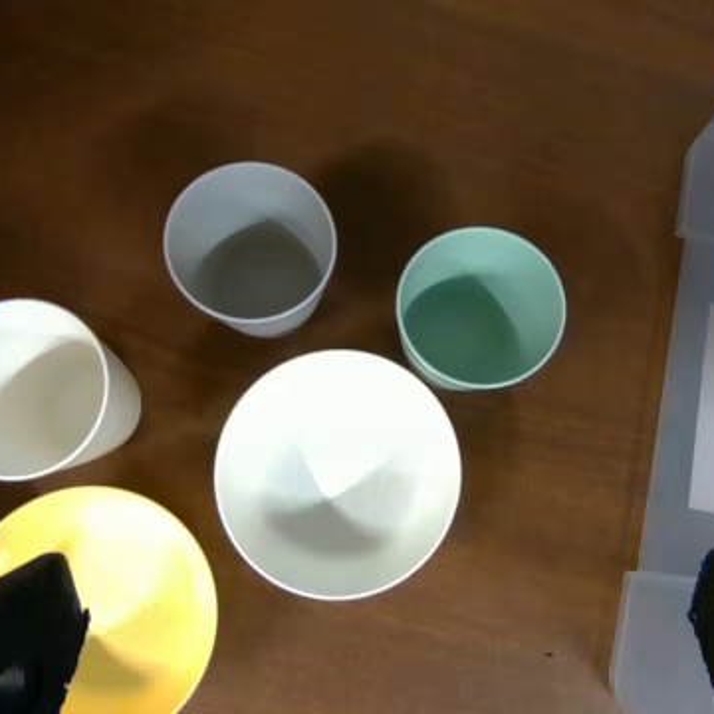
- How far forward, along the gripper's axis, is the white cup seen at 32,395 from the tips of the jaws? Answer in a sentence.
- The remaining forward travel before the fingers are even with the white cup seen at 32,395 is 9.0 inches.
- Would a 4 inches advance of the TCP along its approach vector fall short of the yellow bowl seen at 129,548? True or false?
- true
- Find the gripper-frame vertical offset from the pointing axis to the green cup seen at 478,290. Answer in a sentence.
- The up/down offset of the green cup seen at 478,290 from the tool axis, in the tool frame, is 2.1 inches down.
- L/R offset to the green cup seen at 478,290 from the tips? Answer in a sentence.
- Relative to the jaws, the side-to-side position of the green cup seen at 478,290 is 1.9 inches right.
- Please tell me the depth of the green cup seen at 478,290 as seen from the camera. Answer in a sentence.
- The distance from the camera to the green cup seen at 478,290 is 14.4 inches.
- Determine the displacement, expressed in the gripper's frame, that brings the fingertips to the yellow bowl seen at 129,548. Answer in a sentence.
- In the tool frame, the offset from the fingertips to the yellow bowl seen at 129,548 is 5.5 inches left, 6.6 inches down and 7.5 inches forward.
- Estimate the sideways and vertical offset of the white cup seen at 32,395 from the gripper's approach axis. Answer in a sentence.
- The in-plane displacement from the gripper axis to the white cup seen at 32,395 amounts to 7.6 inches left and 3.8 inches down.
